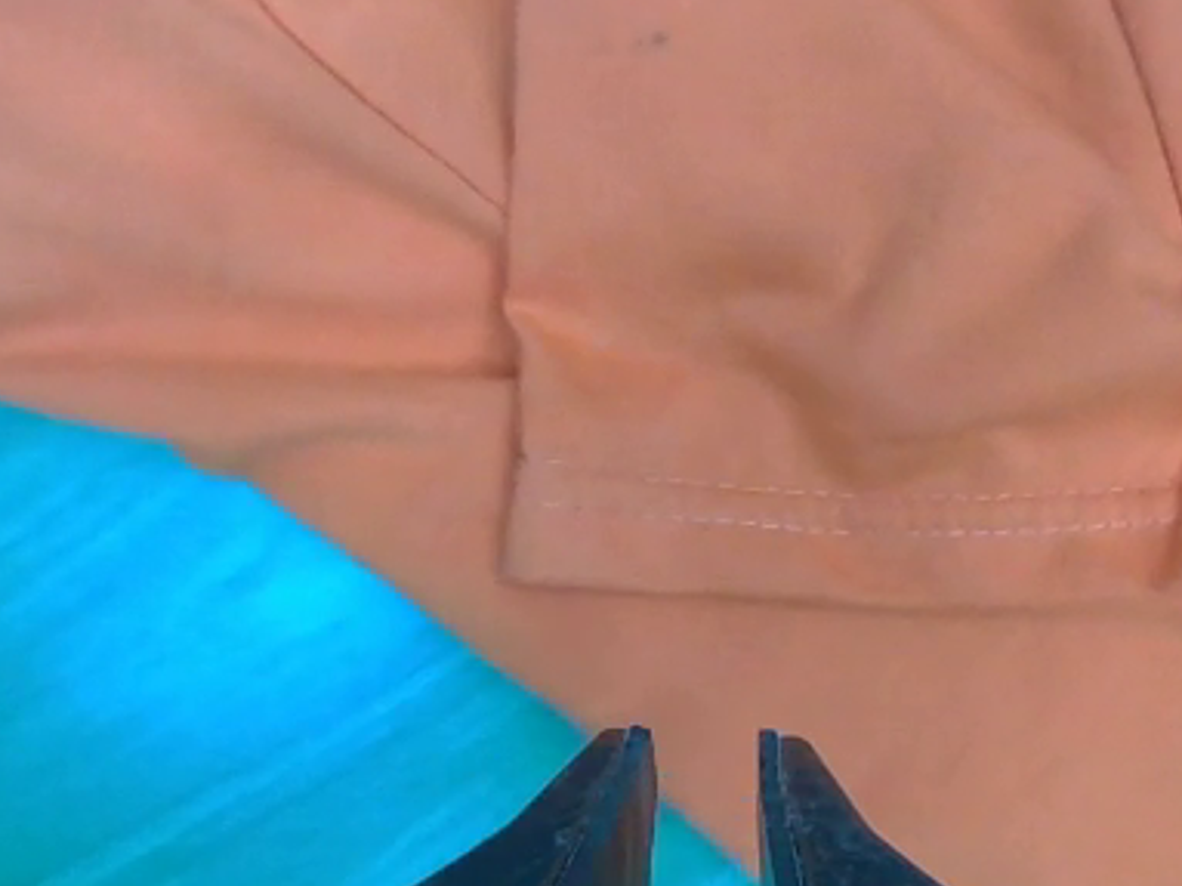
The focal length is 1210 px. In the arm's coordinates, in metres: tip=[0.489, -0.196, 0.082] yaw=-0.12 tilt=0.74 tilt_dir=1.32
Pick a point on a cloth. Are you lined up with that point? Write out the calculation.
Cloth: pixel (1087, 344)
Spot straight below the gripper: (673, 662)
Offset right in the picture: about 0.071 m
Offset up in the picture: about 0.054 m
Picture right, in the arm's axes = (cos(yaw), sin(yaw)) = (cos(-0.12), sin(-0.12)) = (0.993, -0.120)
Picture up, in the arm's axes = (-sin(yaw), cos(yaw)) = (0.120, 0.993)
Move = offset right * picture right + offset up * picture up = 0.071 * (0.993, -0.120) + 0.054 * (0.120, 0.993) = (0.077, 0.045) m
New position = tip + move = (0.489, -0.196) + (0.077, 0.045) = (0.566, -0.151) m
Length of the move = sqrt(0.077^2 + 0.045^2) = 0.089 m
Lined up (within 0.02 m)? 0.089 >= 0.02, so no
